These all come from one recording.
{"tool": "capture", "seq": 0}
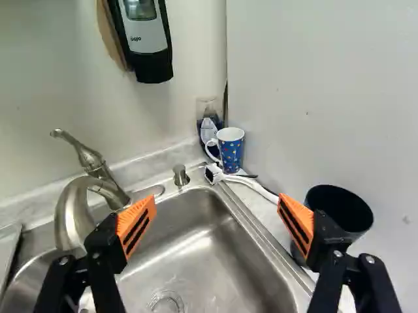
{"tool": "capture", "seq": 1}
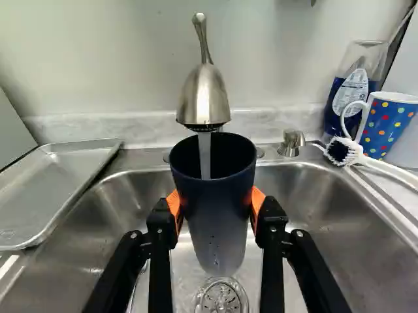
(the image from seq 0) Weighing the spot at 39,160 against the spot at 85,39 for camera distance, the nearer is the spot at 85,39.
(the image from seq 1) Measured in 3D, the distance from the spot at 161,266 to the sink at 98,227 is 12 in.
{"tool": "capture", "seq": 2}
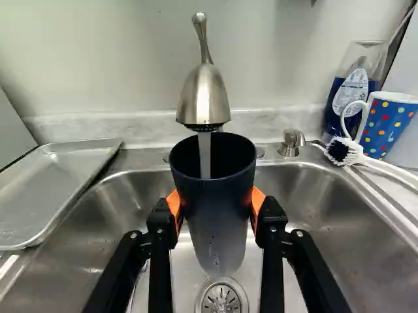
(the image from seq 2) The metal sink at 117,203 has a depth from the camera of 14 in.
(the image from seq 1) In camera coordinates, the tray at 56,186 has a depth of 13 in.
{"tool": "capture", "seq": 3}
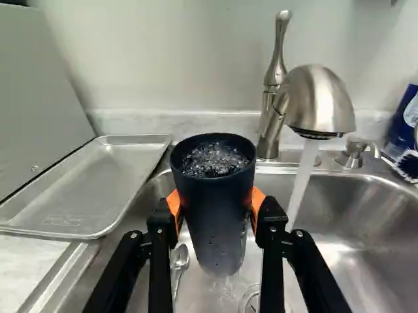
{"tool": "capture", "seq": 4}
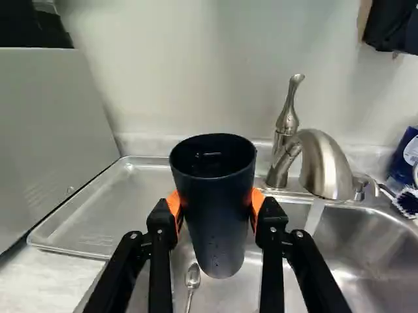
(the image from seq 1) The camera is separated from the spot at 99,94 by 16 in.
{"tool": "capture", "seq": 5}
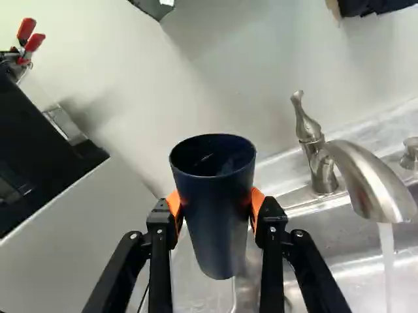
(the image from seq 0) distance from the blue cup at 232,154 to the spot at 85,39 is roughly 18 in
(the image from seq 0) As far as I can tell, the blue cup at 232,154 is 20 in from the camera.
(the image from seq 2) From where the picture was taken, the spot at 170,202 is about 6 in away.
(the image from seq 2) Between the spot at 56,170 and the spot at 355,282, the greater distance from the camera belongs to the spot at 56,170.
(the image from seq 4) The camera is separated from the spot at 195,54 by 15 in.
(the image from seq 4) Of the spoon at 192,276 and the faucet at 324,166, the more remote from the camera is the spoon.
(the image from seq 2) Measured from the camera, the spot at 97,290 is 3 in away.
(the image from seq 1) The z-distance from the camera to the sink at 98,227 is 12 in.
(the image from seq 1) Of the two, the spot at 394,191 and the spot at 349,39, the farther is the spot at 349,39.
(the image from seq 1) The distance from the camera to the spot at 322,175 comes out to 14 in.
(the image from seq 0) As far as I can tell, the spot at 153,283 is 18 in from the camera.
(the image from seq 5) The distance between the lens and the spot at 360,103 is 15 in.
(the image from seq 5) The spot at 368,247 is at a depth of 14 in.
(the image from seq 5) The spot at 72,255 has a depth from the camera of 11 in.
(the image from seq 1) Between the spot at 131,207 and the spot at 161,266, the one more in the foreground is the spot at 161,266.
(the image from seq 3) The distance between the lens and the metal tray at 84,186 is 13 in.
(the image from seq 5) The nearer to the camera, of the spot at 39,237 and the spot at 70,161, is the spot at 39,237.
